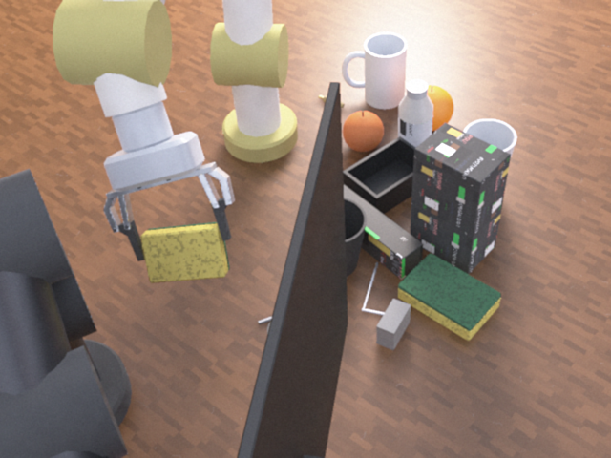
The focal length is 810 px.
The estimated depth of the tray at <384, 176> from the camera is 119.9 cm.
Given pixel <60, 215> and the sponge at <449, 296>, the farther one from the lens is pixel <60, 215>.
The range from the camera to the bottle at <415, 114> is 115.7 cm.
For pixel <466, 207> versus pixel <43, 71>, the deeper object is pixel <43, 71>.
